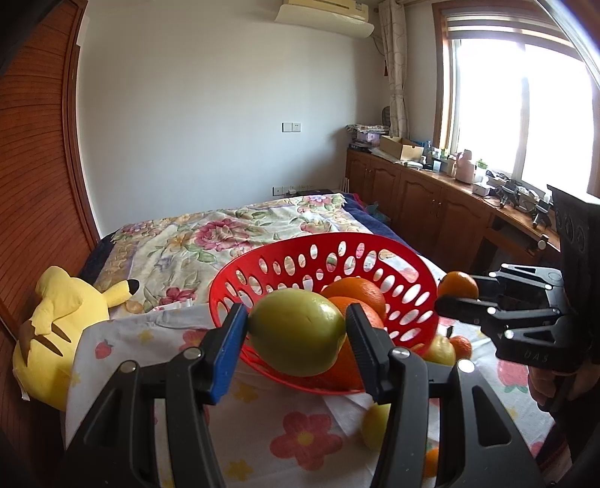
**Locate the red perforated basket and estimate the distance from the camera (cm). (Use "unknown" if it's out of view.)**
(408,300), 26 centimetres

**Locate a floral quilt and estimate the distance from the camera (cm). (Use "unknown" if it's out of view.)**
(210,233), 105 centimetres

